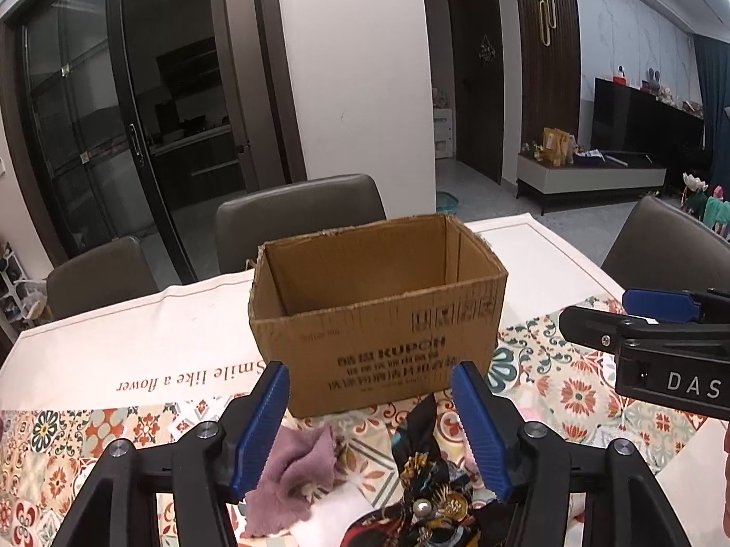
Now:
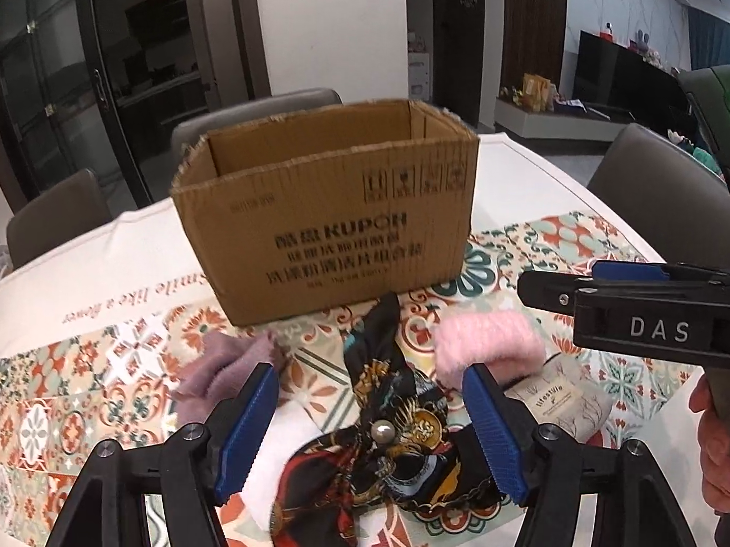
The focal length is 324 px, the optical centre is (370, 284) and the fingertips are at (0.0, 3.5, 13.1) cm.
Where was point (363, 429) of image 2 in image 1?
[406, 506]
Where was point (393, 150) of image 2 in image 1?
[437, 293]
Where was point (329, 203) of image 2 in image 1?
[383, 334]
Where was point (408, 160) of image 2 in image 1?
[449, 299]
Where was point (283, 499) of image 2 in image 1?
out of view
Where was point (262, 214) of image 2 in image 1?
[328, 342]
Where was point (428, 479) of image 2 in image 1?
[456, 543]
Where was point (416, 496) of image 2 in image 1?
out of view
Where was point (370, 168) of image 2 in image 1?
[418, 308]
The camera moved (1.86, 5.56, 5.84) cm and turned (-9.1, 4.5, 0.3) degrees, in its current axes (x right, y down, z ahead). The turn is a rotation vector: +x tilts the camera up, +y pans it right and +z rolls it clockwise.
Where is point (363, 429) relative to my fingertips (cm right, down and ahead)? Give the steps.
In image 1: (406, 506)
Lens distortion: too large to triangulate
Depth ≈ 20.7 cm
Right of the camera ≈ -0.5 cm
Down from the camera ≈ 10.0 cm
Offset = (right, down, depth) - fingertips = (-0.5, 10.0, 20.7) - (0.0, 3.5, 13.1) = (-0.5, 6.5, 7.6) cm
Between the fingers? no
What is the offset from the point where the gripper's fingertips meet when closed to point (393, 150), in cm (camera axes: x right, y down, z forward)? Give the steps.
In image 1: (437, 293)
Lens distortion: too large to triangulate
Depth ≈ 20.5 cm
Right of the camera ≈ 1.6 cm
Down from the camera ≈ -9.0 cm
Offset = (right, down, depth) - fingertips = (1.6, -9.0, 20.5) - (0.0, 3.5, 13.1) = (1.6, -12.5, 7.4) cm
Between the fingers? no
